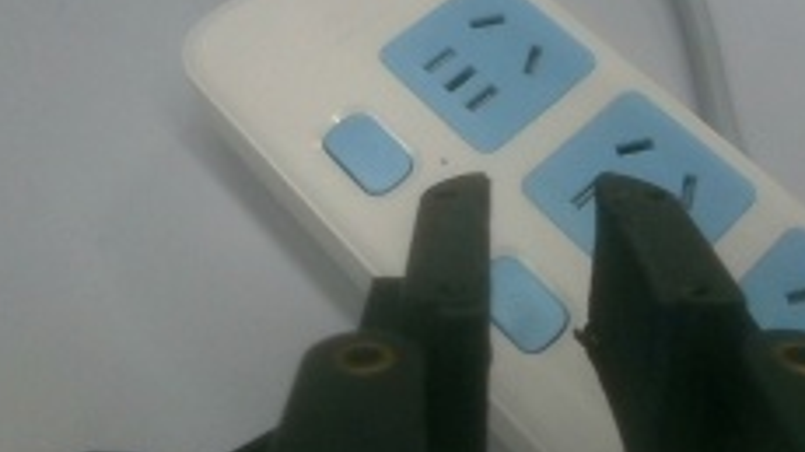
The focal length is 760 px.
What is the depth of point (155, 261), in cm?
17.0
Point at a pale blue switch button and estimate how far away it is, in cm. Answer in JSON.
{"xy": [358, 141], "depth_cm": 15.2}
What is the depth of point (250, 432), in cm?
15.5
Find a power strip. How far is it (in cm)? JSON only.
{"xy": [397, 71], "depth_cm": 15.9}
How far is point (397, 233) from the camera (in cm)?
14.4
